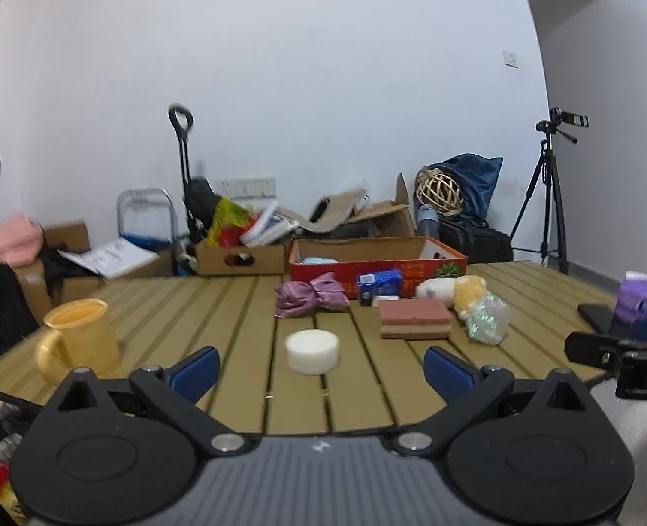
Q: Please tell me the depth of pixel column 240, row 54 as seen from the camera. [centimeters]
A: approx. 114.3cm
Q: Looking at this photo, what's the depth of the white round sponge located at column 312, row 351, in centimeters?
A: approx. 34.1cm
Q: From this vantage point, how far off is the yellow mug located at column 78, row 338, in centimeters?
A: approx. 29.5cm
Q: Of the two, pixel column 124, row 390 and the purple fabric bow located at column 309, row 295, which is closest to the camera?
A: pixel column 124, row 390
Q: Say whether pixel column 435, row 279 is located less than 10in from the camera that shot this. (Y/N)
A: N
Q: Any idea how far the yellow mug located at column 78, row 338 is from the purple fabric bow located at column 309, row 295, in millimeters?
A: approx. 344mm
